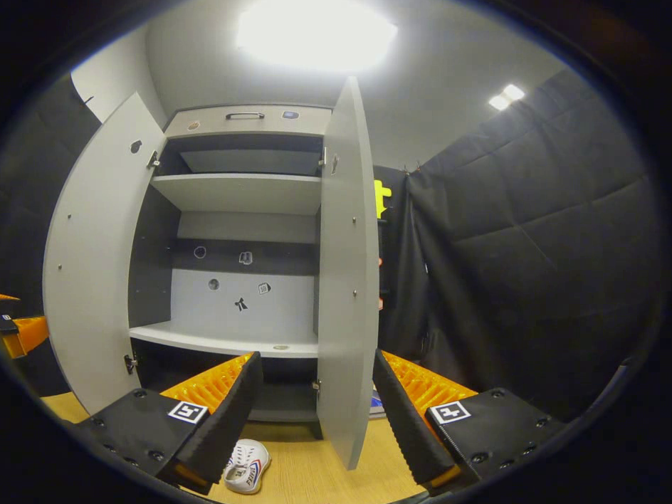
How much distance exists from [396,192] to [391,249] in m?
0.400

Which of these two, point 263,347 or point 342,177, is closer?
point 342,177

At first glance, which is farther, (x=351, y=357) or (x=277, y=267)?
(x=277, y=267)

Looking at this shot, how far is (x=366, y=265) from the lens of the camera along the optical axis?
226mm

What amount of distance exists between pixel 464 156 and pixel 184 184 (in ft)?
3.714

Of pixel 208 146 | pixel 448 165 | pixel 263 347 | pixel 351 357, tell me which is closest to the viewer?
pixel 351 357

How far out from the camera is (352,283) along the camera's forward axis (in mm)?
264

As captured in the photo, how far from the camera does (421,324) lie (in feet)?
3.418

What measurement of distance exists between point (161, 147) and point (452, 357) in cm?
140.1

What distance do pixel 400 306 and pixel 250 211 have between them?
2.796ft

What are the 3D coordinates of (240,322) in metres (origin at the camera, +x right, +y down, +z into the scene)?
(-0.303, 0.254, 0.647)

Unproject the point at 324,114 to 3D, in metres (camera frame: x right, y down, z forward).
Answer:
(-0.026, -0.472, 0.573)

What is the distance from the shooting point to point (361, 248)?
243mm

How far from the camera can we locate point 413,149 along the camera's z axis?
1.311 metres

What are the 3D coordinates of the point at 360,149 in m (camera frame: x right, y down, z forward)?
(0.033, -0.147, 0.261)

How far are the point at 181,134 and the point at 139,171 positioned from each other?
0.191m

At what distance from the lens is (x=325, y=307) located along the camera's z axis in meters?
0.391

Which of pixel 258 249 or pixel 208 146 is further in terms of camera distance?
pixel 258 249

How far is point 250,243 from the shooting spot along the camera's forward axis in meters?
0.706

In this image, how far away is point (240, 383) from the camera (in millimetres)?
92

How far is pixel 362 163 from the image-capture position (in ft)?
0.838

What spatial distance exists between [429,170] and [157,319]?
1424mm

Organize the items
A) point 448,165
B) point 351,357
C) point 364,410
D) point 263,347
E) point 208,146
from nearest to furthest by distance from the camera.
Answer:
point 364,410, point 351,357, point 263,347, point 208,146, point 448,165
